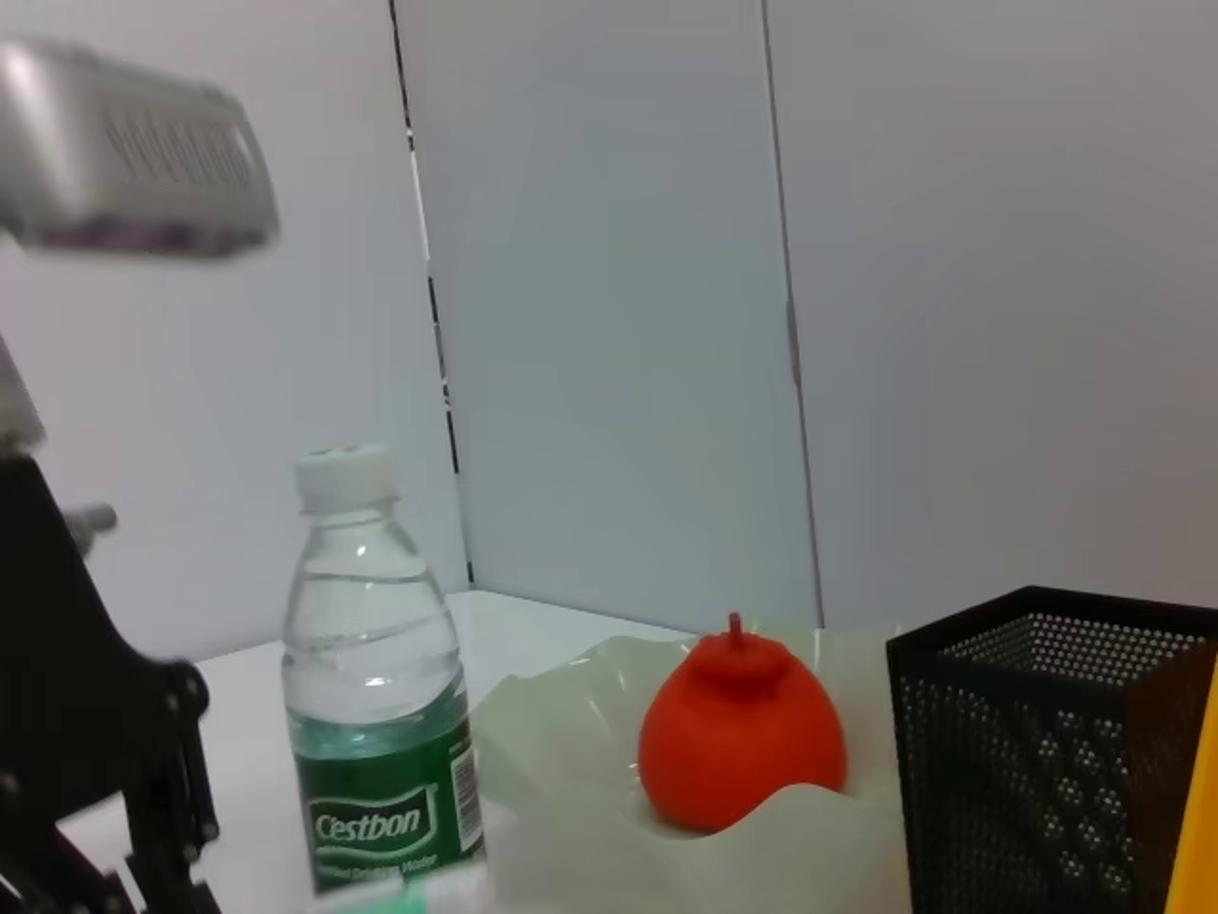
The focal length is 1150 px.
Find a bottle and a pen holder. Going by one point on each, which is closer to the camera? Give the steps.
Bottle: at (375, 688), depth ≈ 37.7 cm
Pen holder: at (1057, 753), depth ≈ 29.2 cm
Compare the depths: 29.2 < 37.7
Answer: pen holder
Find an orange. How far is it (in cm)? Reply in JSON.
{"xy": [741, 745], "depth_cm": 45.6}
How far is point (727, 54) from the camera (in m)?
0.659
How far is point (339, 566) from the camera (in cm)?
38.4
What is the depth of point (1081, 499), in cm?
53.5
